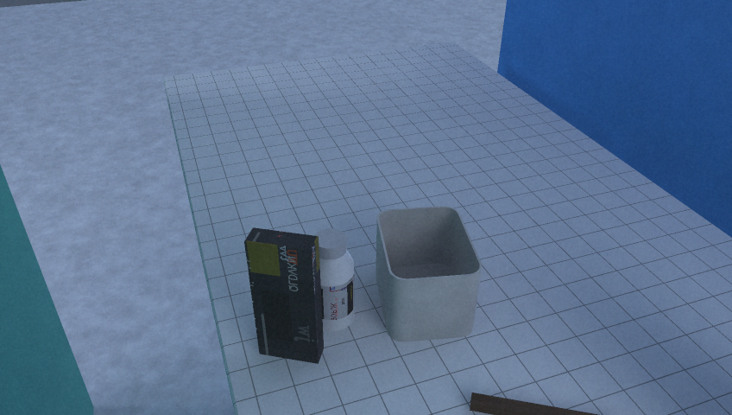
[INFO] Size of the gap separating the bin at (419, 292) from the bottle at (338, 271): 28 mm
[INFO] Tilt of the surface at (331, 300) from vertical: 0°
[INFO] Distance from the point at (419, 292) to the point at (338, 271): 74 mm
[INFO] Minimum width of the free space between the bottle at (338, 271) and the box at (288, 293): 22 mm
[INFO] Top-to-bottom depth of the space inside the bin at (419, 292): 74 mm
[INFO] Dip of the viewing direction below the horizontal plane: 34°
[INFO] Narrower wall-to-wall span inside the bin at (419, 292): 81 mm
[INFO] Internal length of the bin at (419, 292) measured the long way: 106 mm
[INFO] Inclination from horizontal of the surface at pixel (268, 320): 90°
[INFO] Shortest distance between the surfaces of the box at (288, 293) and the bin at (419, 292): 63 mm
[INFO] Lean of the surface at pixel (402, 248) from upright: 0°
